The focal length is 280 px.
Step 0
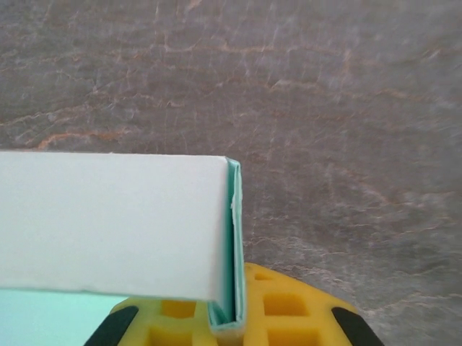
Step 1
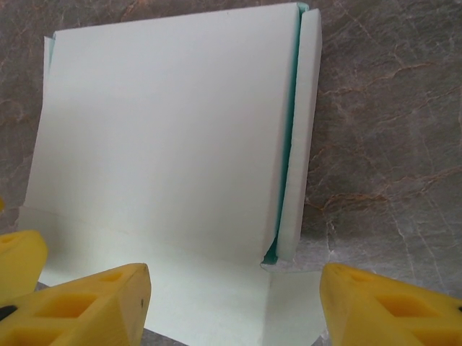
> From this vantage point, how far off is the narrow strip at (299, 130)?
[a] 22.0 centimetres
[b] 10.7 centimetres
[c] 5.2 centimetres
b
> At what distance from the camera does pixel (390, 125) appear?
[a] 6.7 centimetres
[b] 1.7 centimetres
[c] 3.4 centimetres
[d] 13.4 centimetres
d
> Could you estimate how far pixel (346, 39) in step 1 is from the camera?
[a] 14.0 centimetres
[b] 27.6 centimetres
a
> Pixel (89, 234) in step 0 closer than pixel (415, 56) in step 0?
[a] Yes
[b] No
a
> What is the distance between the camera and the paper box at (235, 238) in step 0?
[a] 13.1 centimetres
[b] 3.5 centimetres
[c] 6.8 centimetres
c
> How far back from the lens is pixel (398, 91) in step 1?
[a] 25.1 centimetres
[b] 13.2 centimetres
b
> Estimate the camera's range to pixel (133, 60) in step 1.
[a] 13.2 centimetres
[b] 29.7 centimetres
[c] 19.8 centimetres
a
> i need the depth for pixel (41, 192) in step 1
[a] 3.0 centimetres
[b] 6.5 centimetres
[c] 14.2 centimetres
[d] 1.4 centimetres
c
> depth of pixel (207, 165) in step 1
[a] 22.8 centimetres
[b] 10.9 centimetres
b
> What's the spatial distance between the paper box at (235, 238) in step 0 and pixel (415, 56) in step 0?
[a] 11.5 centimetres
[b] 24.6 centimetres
b
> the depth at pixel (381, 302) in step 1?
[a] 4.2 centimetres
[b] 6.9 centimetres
b
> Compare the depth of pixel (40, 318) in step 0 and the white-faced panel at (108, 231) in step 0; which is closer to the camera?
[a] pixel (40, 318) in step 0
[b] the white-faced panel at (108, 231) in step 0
b
